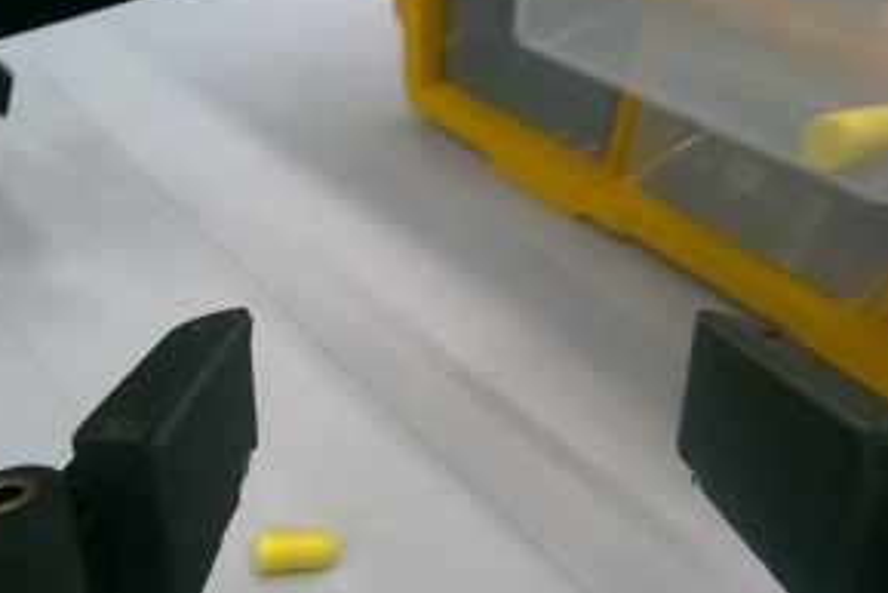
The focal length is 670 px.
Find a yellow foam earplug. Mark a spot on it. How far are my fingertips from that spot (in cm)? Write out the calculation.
Where the fingertips would meet: at (460, 361), depth: about 11.2 cm
Yellow foam earplug: at (849, 136), depth: about 14.5 cm
Ahead = object depth - fingertip depth = 14.5 - 11.2 = 3.3 cm
Right of the fingertips: about 8.8 cm
Down from the fingertips: about -4.7 cm
Total distance = sqrt(ahead^2 + right^2 + down^2) = sqrt(3.3^2 + 8.8^2 + (-4.7)^2) = 10.5 cm
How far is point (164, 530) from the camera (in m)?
0.068
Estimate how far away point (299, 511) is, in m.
0.227
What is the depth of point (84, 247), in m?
0.317
